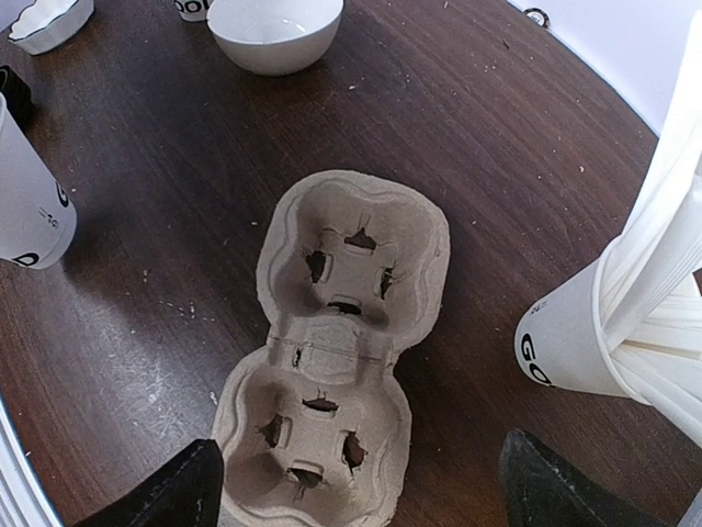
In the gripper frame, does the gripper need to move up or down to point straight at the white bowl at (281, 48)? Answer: Move the gripper up.
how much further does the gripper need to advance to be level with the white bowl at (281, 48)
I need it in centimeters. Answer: About 22.7 cm along the axis.
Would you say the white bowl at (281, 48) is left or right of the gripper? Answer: I'd say left.
